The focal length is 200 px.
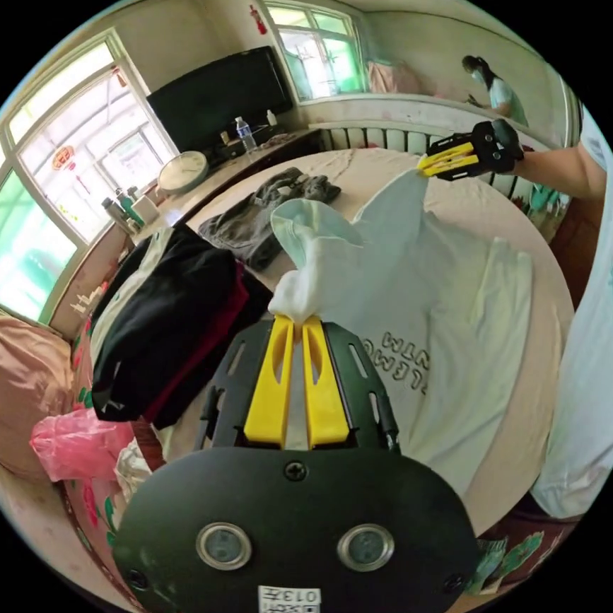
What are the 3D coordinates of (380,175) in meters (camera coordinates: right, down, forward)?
(0.266, -0.466, 0.599)

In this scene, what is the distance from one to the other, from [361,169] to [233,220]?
51.9cm

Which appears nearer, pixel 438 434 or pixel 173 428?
pixel 438 434

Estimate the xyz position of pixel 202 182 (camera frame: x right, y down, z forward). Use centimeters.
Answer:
(-60.6, -74.6, 95.9)

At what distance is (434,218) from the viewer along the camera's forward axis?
416 mm

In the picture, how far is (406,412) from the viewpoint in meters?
0.25

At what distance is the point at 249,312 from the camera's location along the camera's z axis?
0.37 meters

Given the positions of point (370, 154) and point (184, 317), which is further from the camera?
point (370, 154)

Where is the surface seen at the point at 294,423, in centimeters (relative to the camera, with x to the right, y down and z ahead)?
(-1.6, 16.9, 25.7)

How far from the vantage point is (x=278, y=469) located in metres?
0.04

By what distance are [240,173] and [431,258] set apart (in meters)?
0.96

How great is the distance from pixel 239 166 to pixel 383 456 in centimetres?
126.0

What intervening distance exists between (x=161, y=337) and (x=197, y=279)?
107 millimetres

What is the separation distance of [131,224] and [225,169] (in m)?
0.65

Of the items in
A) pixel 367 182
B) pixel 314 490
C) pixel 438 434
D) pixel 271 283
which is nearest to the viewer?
pixel 314 490

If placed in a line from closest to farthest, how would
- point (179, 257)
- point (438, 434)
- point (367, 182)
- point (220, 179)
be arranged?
point (438, 434) → point (179, 257) → point (367, 182) → point (220, 179)

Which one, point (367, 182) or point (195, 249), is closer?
point (195, 249)

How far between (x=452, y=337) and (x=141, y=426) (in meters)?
0.69

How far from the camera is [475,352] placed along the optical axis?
25.2 cm

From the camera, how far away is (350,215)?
0.50 meters

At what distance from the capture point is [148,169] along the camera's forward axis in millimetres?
958

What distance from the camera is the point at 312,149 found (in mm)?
1177

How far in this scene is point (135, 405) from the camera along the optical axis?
24.3 centimetres
